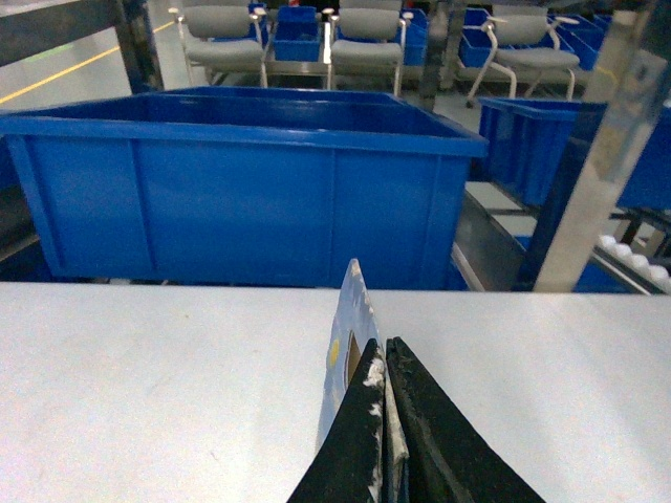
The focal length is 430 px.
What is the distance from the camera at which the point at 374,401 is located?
7.6 centimetres

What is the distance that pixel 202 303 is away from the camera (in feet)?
1.21

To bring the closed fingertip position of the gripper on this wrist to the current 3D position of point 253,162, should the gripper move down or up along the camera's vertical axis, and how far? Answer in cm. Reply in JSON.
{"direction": "up", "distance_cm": 11.6}

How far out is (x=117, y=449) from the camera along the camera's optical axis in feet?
0.86

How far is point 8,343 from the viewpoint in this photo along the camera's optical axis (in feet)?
1.07

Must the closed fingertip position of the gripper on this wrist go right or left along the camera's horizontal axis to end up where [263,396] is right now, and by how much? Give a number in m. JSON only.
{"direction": "left", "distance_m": 0.066}

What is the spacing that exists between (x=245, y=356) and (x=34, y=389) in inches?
5.78

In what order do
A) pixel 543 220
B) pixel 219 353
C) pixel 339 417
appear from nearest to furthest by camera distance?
1. pixel 339 417
2. pixel 219 353
3. pixel 543 220

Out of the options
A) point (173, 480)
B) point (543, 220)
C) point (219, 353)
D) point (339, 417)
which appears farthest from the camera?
point (543, 220)

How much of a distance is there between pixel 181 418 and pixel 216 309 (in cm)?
10.5

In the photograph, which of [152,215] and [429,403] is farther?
[152,215]

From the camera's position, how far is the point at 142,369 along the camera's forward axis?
1.029 feet

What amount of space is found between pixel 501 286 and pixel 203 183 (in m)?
0.35

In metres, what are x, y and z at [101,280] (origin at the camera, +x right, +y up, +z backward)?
(-0.270, -0.022, -0.466)

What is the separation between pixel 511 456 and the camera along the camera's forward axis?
27.1cm

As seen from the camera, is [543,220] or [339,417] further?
[543,220]

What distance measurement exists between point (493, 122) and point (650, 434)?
82.1 cm

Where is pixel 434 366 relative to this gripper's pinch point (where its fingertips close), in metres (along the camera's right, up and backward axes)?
(0.062, -0.060, -0.227)

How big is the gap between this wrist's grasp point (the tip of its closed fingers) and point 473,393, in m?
0.24

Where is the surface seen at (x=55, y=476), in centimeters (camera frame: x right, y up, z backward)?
(-17.2, -12.9, -24.9)

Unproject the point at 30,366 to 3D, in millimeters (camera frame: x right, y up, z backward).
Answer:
(-233, -79, -311)

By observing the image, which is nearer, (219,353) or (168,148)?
(219,353)

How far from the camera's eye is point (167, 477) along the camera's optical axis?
0.823 ft

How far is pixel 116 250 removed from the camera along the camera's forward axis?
44.7cm

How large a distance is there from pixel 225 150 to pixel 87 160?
135 mm

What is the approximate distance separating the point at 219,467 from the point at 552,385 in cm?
24.3

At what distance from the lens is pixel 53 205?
42.6 cm
